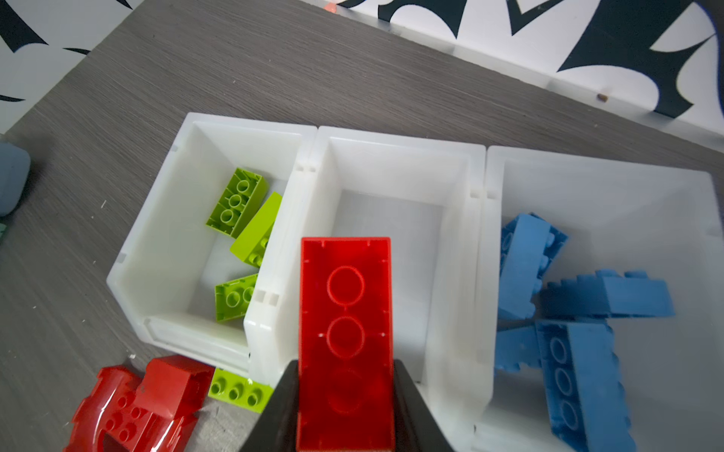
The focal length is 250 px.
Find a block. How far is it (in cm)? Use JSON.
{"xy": [599, 295], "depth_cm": 14.9}
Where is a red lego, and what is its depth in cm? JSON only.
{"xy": [345, 419], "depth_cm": 7.8}
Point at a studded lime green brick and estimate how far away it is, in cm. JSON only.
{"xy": [245, 192], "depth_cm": 25.3}
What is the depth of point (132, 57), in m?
0.389
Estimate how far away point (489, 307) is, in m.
0.138
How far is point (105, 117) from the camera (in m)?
0.354
